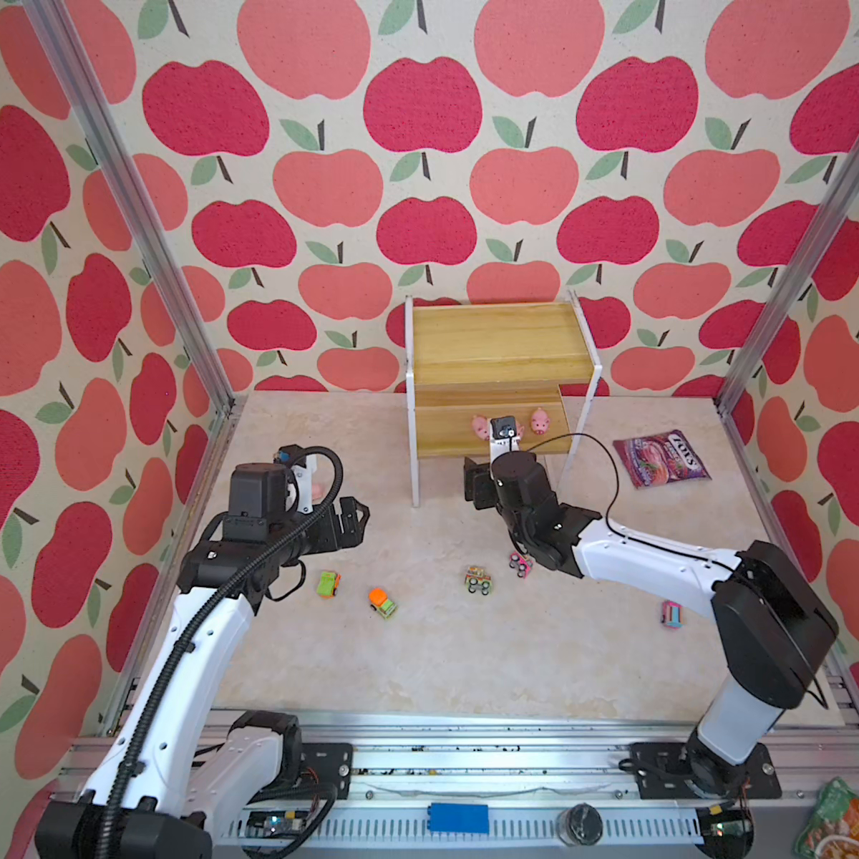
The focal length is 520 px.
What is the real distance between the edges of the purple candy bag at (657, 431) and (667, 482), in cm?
11.9
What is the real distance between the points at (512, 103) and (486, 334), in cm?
36.1
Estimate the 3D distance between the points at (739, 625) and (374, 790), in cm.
56.2
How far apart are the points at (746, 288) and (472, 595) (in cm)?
81.1
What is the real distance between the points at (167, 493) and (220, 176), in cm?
60.3
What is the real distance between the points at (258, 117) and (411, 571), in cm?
79.2
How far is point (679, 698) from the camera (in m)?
0.819
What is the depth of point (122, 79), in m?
0.777
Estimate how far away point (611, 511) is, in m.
0.650
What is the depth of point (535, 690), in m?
0.828
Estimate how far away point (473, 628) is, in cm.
89.2
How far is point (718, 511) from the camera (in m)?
1.043
